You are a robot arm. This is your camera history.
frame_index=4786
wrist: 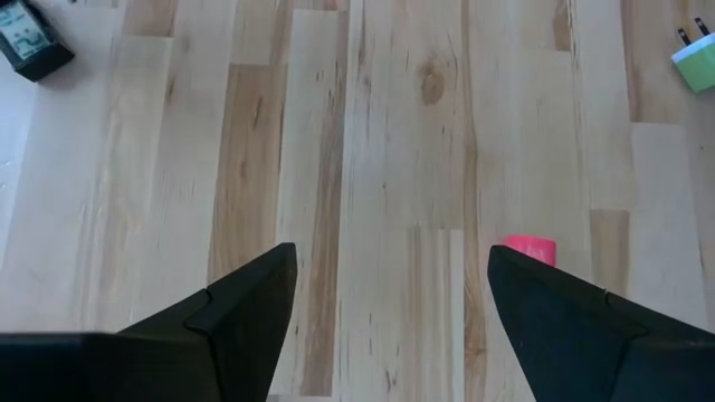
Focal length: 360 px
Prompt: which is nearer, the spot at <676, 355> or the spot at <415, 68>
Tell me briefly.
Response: The spot at <676, 355> is the nearer one.

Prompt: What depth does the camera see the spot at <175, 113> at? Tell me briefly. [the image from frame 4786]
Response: About 262 millimetres from the camera.

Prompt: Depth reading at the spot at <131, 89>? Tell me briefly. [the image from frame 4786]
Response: Its depth is about 263 millimetres.

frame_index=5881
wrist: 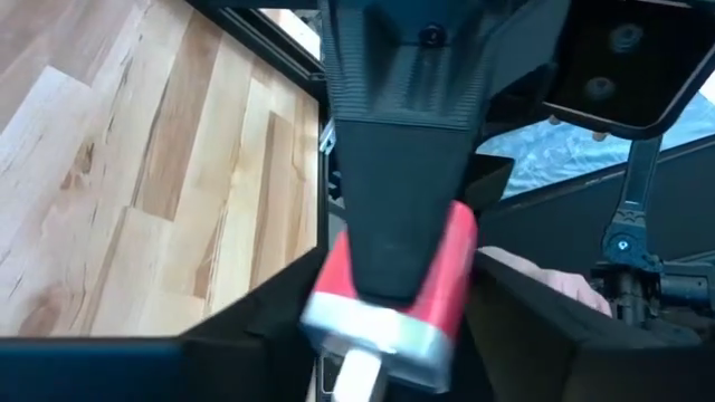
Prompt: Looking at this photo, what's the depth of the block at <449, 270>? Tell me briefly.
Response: 77 millimetres, roughly.

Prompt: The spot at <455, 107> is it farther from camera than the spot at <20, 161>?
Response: no

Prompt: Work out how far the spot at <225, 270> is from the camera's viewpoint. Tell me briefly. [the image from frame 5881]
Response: Around 362 millimetres.

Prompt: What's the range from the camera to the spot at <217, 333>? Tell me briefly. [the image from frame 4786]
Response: Somewhere near 60 millimetres.

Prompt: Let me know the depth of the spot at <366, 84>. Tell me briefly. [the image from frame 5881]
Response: It's roughly 82 millimetres from the lens.

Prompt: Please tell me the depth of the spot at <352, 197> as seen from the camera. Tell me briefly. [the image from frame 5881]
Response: Looks like 77 millimetres.

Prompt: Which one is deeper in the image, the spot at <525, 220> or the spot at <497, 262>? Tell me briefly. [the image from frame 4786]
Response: Looks like the spot at <525, 220>.

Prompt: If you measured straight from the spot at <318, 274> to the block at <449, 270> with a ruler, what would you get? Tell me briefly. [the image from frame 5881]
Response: Straight line: 30 millimetres.

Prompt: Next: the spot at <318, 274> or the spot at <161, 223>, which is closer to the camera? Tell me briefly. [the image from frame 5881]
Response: The spot at <318, 274> is nearer the lens.

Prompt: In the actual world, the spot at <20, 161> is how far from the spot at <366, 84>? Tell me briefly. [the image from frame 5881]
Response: 312 millimetres or so.

